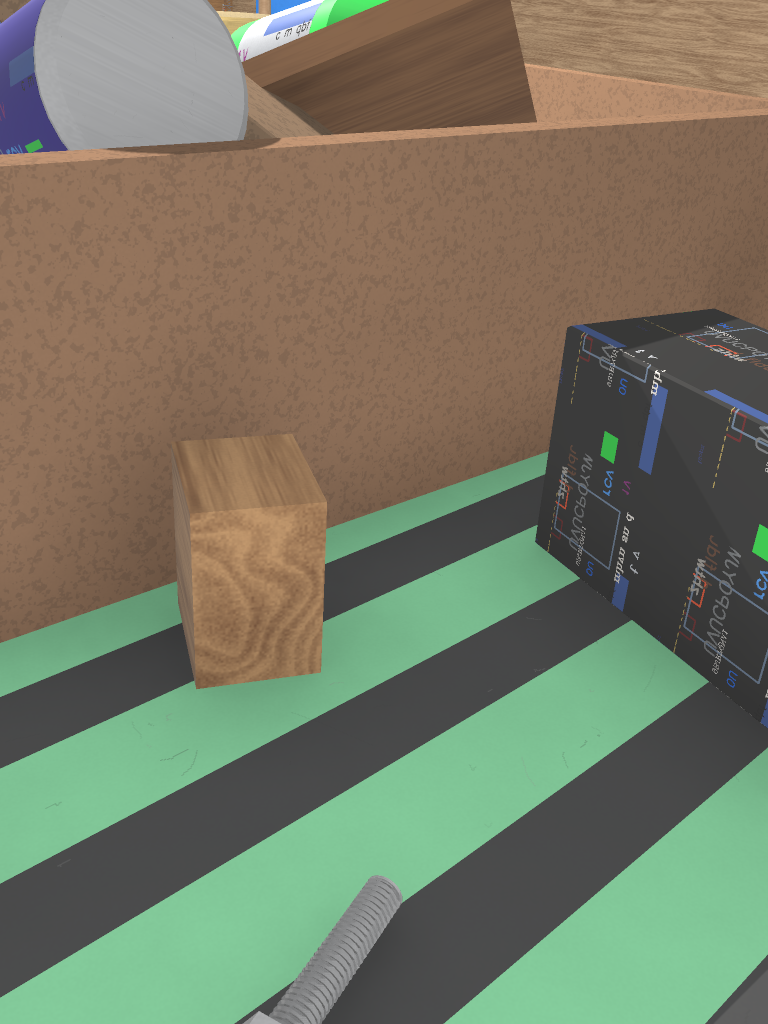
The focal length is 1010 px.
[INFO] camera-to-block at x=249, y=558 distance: 24.2 centimeters
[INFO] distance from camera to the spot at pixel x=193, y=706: 24.9 centimeters
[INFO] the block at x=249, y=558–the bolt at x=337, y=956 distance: 9.5 centimeters
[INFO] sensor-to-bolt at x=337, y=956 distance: 17.8 centimeters
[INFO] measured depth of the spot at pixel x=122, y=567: 28.4 centimeters
